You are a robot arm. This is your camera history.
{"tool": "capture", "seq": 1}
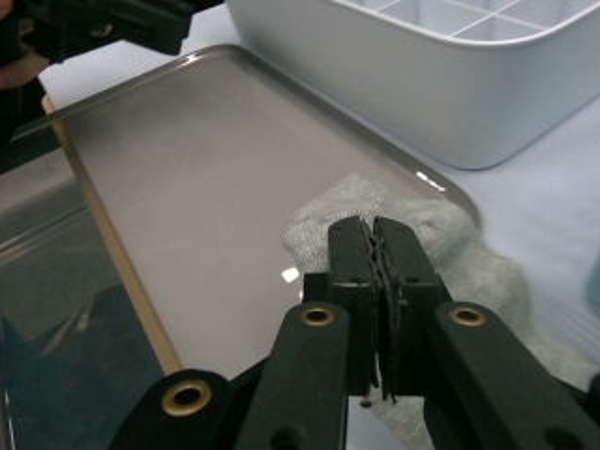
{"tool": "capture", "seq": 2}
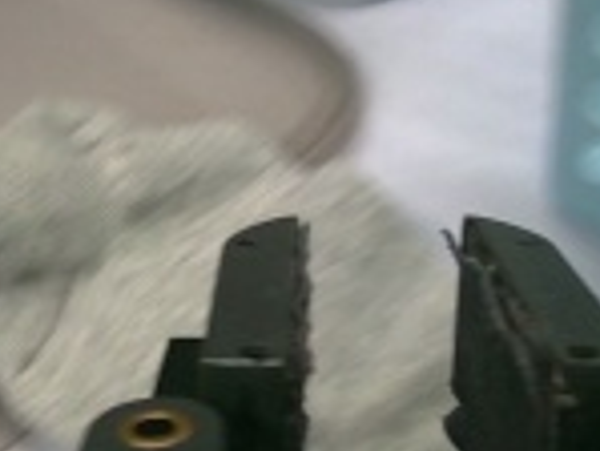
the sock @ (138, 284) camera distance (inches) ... 6.7
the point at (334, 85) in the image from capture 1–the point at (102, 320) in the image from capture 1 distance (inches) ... 8.0
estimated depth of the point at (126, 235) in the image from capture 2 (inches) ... 6.9
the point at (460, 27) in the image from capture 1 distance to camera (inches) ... 10.0
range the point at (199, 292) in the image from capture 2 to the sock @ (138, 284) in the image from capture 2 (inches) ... 0.5
